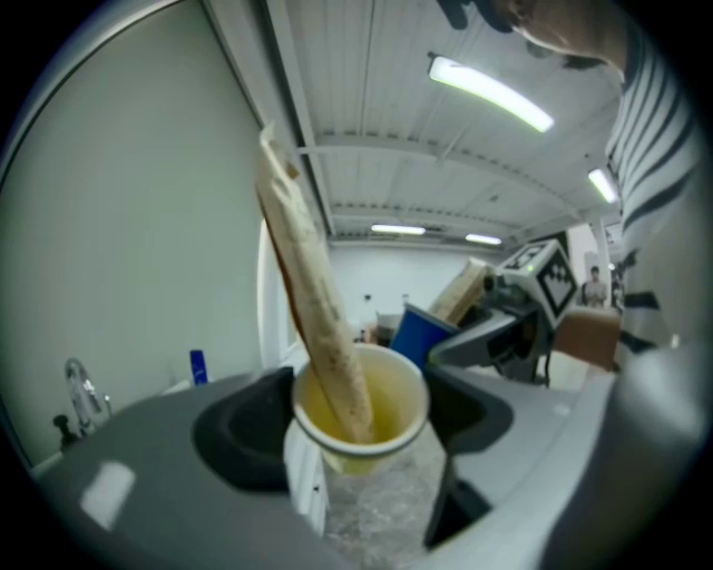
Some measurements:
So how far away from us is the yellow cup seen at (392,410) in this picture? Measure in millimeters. 87
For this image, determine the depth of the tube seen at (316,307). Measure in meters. 0.064
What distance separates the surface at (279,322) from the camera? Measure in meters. 1.293
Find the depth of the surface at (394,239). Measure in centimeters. 418.5
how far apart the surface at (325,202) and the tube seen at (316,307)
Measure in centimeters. 286.3
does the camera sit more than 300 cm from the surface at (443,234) yes
